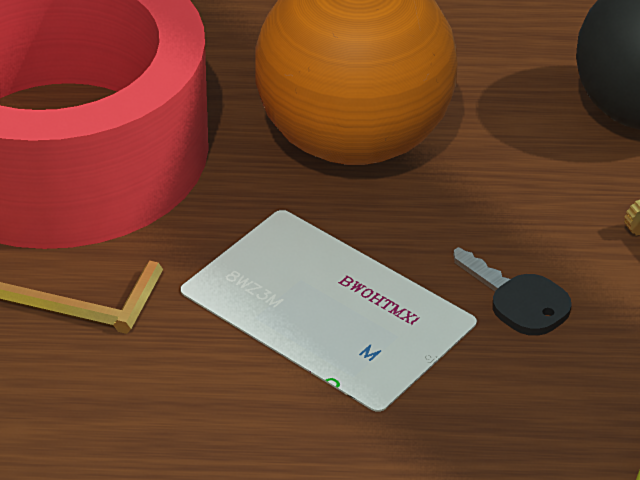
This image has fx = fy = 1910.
Q: is the card located at (330,309) closer than 350 millimeters to the camera
A: No.
Q: Depth reading at the point at (521,407) (millimeters)? Answer in a sentence.
A: The point at (521,407) has a depth from the camera of 603 millimeters.
Q: Give the depth of the key located at (520,297) relative to the camera. (in millimeters) Answer in a sentence.
A: The key located at (520,297) is at a depth of 634 millimeters.
Q: So how far away from us is the point at (169,379) in this picture (millimeters)? Answer in a sentence.
A: The z-distance from the camera to the point at (169,379) is 609 millimeters.
Q: Does the gap between the lens and the point at (15,88) exceed 1000 millimeters?
A: No.
Q: If you stretched a string from the card located at (330,309) straight to the key located at (520,297), how long would it be (millimeters)? Answer in a sentence.
A: The segment joining the card located at (330,309) and the key located at (520,297) has a length of 63 millimeters.
Q: how far away is the point at (297,44) from the camera in this shot
(in millimeters) Answer in a sentence.
A: From where the picture was taken, the point at (297,44) is about 649 millimeters away.
Q: Which one is less deep in the scene, the point at (27,44) or the point at (555,386)? Answer in a sentence.
A: The nearer to the camera, of the point at (27,44) and the point at (555,386), is the point at (555,386).
